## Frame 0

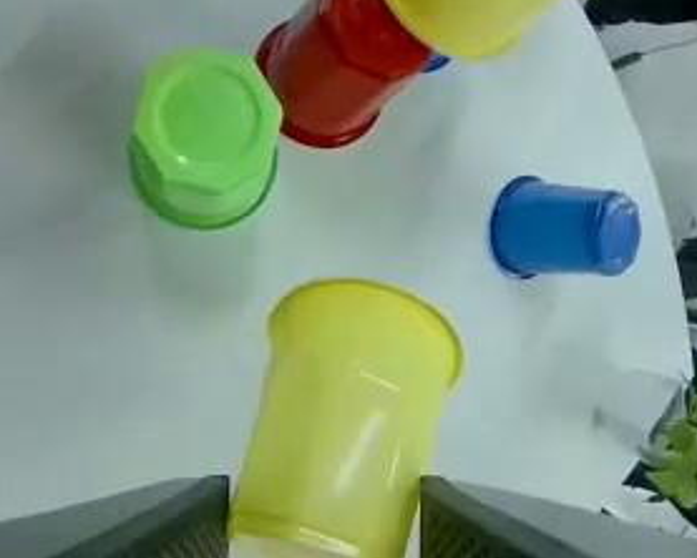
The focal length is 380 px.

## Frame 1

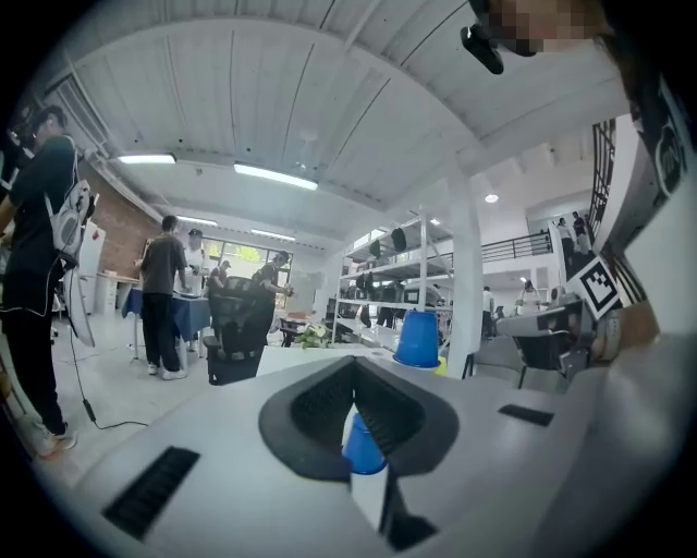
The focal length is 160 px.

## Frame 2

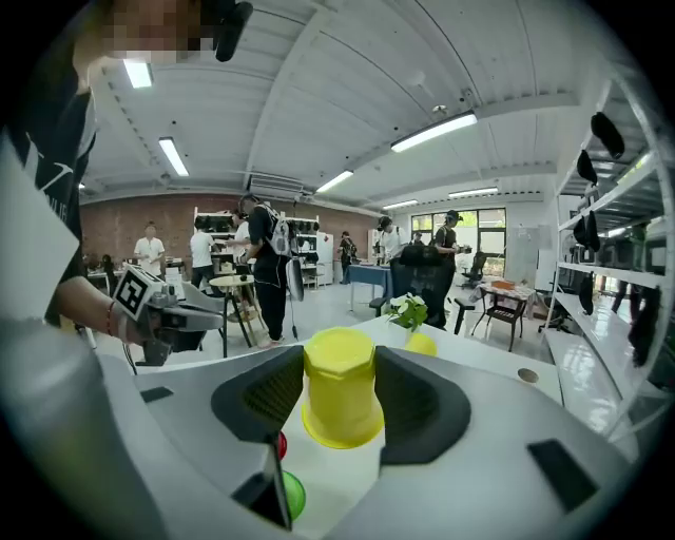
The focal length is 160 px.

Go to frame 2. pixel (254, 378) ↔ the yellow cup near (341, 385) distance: 49 millimeters
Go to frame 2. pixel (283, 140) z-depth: 2158 millimeters
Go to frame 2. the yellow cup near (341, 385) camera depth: 83 millimeters
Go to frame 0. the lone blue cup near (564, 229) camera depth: 209 millimeters
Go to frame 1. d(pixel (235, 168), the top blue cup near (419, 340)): 2697 millimeters
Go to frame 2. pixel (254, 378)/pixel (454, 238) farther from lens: pixel (454, 238)
